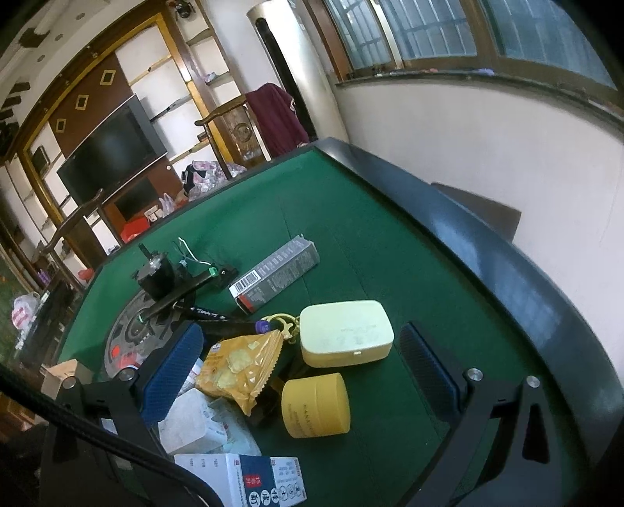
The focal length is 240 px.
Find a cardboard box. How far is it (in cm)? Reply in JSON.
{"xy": [269, 277], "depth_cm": 22.9}
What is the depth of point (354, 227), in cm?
27.9
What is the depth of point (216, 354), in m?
0.172
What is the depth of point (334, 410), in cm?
10.7
